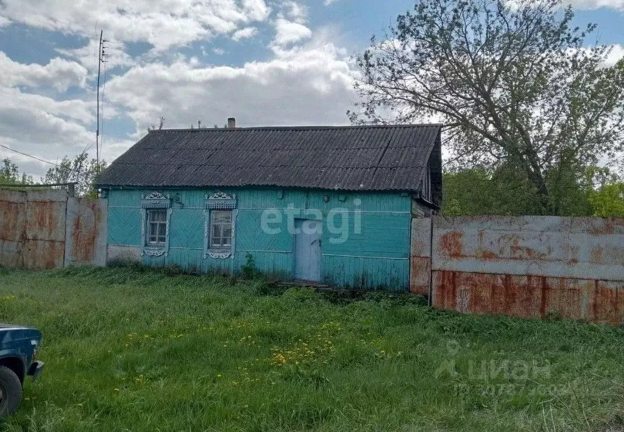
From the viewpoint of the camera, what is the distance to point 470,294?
998 centimetres

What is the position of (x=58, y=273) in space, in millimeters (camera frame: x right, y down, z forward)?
(-7041, 1610, 14188)

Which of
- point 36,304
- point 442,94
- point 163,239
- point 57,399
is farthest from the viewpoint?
point 442,94

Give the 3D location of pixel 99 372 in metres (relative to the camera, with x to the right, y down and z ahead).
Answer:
(-2.55, 1.87, 6.11)

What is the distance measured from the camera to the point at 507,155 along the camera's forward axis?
1578cm

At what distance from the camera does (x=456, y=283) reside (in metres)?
10.2

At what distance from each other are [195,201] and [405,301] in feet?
21.4

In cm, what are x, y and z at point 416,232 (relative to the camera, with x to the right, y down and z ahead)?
(230, 36, 1122)

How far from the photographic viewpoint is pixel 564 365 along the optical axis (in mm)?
6645

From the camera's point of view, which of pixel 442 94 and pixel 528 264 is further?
pixel 442 94

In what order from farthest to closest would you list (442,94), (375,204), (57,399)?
(442,94) > (375,204) > (57,399)

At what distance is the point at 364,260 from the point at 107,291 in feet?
19.6

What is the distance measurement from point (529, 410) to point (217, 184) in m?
10.2

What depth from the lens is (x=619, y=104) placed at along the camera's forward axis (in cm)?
1521

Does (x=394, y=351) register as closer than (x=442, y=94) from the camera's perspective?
Yes

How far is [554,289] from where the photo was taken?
9.38 m

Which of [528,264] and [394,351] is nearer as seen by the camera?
[394,351]

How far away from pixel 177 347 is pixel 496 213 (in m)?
11.2

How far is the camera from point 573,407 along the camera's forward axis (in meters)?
4.84

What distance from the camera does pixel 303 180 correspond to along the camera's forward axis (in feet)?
42.7

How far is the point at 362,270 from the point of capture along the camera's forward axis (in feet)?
40.3

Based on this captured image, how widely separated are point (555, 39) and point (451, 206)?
6424 millimetres

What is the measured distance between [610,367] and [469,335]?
2424 millimetres
